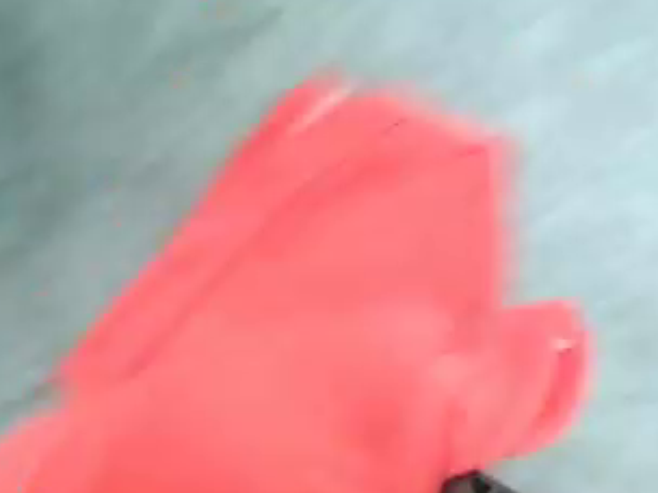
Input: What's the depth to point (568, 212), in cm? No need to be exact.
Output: approximately 39 cm
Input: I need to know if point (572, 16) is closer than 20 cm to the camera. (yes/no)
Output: no
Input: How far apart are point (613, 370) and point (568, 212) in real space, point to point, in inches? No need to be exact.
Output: approximately 3 in
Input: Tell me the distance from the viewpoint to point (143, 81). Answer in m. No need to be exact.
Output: approximately 0.33 m
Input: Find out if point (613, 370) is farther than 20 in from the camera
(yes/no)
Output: no
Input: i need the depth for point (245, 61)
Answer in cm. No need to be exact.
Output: approximately 34 cm
